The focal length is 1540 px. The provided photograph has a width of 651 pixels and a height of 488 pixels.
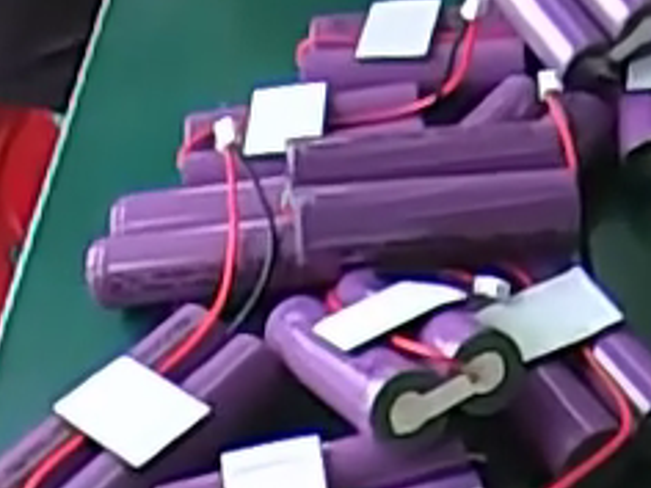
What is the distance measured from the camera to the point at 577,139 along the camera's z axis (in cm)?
40.5

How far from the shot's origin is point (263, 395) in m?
0.352

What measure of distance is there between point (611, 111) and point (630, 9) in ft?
0.092

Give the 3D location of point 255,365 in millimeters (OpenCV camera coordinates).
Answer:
(-16, 27, 355)

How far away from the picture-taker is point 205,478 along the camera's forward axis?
1.085 ft

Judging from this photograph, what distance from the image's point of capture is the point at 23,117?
110.0 centimetres

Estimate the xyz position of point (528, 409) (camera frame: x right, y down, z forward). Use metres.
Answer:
(0.044, 0.036, 0.331)

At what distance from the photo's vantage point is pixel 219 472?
0.330 meters

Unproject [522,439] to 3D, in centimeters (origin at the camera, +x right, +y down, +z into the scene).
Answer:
(4.3, 4.2, 33.2)

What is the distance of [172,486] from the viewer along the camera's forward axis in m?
0.331

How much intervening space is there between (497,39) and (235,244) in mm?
109

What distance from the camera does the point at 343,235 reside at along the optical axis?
35.4cm

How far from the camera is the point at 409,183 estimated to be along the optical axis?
1.178ft

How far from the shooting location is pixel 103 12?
529mm
